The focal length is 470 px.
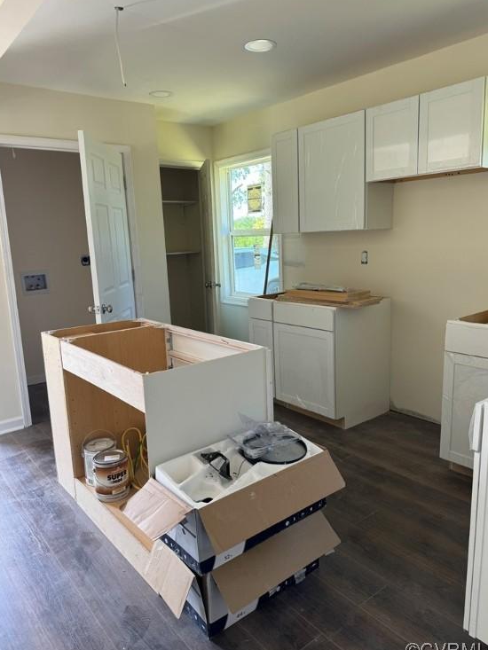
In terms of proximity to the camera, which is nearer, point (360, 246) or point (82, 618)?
point (82, 618)

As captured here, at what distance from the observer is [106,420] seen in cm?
265

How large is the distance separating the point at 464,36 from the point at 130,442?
3.14 metres

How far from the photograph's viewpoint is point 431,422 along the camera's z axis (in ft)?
11.4

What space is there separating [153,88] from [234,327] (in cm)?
247

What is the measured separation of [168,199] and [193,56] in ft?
8.75

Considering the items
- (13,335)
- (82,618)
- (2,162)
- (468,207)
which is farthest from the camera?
(2,162)

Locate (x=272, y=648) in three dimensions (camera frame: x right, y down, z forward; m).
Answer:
(0.10, 1.14, 1.64)

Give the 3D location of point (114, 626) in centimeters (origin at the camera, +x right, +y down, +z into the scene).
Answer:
(-49, 113, 176)

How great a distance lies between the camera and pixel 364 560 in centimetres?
206

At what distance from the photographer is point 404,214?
11.2 feet

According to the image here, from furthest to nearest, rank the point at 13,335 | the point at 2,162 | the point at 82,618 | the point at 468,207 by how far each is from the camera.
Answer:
the point at 2,162
the point at 13,335
the point at 468,207
the point at 82,618

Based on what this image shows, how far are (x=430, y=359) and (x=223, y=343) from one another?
1.91 m

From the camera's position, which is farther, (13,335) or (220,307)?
(220,307)

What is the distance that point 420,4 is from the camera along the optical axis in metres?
2.37

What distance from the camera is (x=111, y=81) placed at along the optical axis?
134 inches

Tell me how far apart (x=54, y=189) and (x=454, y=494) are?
4536mm

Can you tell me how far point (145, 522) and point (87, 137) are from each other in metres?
2.57

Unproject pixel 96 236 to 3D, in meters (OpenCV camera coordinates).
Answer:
(-1.01, -0.60, 3.22)

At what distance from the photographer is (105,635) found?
172cm

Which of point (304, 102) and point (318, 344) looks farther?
point (304, 102)

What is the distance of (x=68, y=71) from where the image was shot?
317cm

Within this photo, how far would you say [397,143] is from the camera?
9.94 feet
